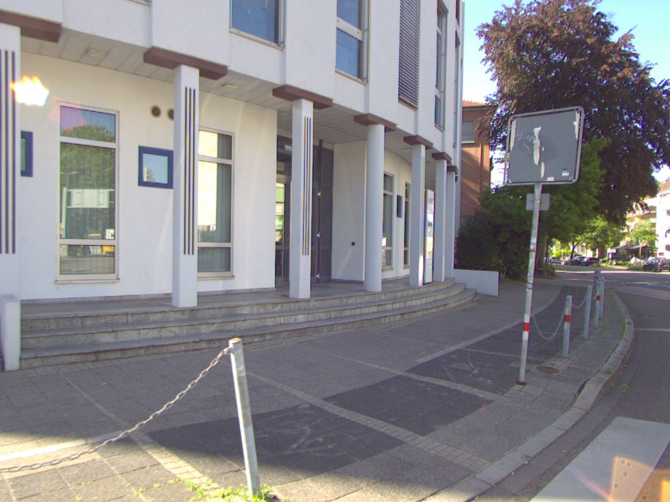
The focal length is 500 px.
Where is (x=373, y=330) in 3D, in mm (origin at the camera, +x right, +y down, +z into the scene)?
(640, 1321, 8703)

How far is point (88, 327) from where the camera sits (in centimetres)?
605

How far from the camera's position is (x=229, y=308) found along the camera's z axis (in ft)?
25.4

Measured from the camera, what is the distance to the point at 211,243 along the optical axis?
361 inches

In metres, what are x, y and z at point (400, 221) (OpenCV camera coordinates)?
(1.95, -0.87, 15.61)

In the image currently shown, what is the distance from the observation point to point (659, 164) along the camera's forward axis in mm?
34614

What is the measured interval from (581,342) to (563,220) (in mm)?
15806

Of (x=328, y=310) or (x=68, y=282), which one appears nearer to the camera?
(x=68, y=282)

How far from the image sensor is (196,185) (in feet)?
24.3

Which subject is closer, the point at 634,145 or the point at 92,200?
the point at 92,200

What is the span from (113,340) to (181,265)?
1548 millimetres

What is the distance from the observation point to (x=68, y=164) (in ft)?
24.7

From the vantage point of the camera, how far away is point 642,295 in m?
20.9

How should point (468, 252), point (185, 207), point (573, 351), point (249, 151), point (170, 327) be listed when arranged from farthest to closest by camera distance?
1. point (468, 252)
2. point (249, 151)
3. point (573, 351)
4. point (185, 207)
5. point (170, 327)

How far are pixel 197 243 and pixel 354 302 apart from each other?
317 cm

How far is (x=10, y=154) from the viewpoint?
5.75 m

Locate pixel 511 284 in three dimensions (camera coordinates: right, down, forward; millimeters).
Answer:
(7589, 1407, 22700)

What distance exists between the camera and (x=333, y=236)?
13.6 metres

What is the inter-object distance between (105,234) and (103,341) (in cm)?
248

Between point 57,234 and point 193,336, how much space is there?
9.46 ft

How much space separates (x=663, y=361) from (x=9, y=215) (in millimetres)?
9421

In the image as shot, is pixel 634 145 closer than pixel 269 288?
No

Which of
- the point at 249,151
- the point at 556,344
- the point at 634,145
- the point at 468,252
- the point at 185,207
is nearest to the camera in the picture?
the point at 185,207
